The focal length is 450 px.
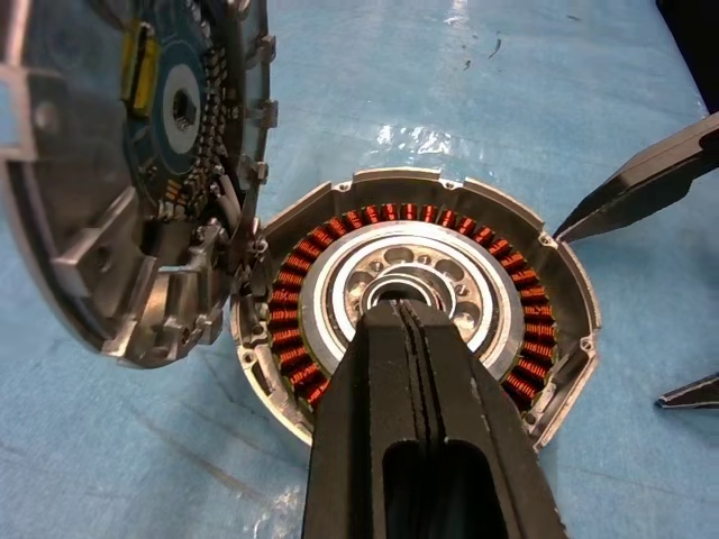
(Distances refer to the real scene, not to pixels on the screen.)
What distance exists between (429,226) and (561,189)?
8.8cm

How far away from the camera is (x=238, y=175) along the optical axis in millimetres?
111

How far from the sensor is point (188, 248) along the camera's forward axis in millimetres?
93

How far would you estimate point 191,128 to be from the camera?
9.0 centimetres

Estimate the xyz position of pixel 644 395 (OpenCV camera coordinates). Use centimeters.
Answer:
(8.7, 3.8, 13.4)

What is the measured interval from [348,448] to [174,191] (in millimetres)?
59

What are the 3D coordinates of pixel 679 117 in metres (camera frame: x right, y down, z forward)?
(0.165, -0.080, 0.226)

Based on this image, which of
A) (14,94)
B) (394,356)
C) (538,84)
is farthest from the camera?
(538,84)

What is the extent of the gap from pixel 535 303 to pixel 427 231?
3.8 cm

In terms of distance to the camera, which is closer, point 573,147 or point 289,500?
point 289,500

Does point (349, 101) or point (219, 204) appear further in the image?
point (349, 101)

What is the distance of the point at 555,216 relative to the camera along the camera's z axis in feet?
0.594

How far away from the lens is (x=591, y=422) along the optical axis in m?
0.129

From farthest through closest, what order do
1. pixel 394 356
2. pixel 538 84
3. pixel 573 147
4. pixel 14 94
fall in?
pixel 538 84 → pixel 573 147 → pixel 394 356 → pixel 14 94

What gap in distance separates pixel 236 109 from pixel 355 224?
50 millimetres

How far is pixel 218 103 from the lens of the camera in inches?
3.88

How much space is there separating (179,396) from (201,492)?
0.029 metres

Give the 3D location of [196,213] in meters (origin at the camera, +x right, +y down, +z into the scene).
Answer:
(-0.035, -0.013, 0.095)

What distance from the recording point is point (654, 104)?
9.13 inches

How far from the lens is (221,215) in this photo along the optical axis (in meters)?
0.107

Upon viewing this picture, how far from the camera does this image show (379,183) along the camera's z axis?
146 mm

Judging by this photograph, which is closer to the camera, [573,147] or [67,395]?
[67,395]

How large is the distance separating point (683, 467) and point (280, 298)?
0.122m
